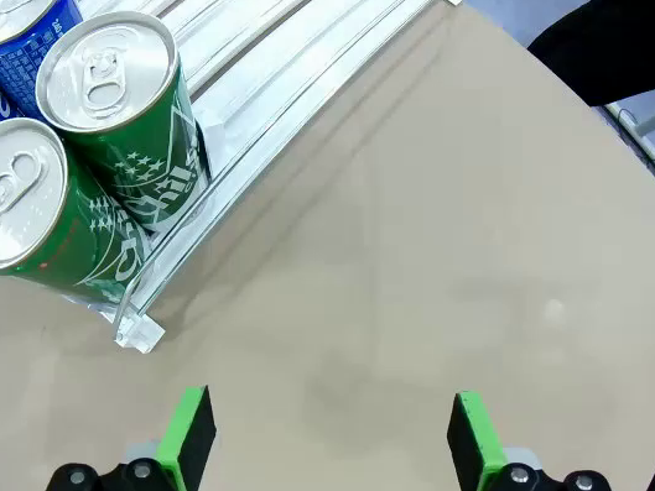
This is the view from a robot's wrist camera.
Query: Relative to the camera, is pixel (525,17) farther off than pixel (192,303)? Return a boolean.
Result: true
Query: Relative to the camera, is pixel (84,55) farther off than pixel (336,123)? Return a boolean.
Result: false
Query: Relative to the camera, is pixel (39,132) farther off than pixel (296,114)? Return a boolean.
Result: false
